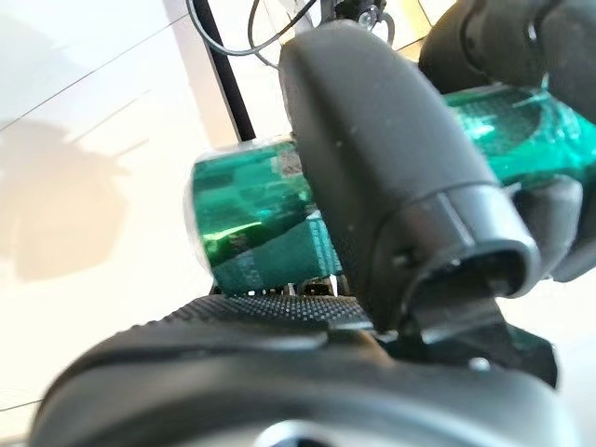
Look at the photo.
Pick the nearer of the surface at (228, 141) and the surface at (423, 315).
the surface at (423, 315)

So how far is the surface at (439, 307) from the surface at (122, 326)?
41 cm

is the surface at (122, 326) nearer to camera compared to the surface at (446, 313)
no

Need to know how much deeper the surface at (135, 319) is than the surface at (439, 307).
30 cm

Say the depth of the surface at (434, 323).
6 cm

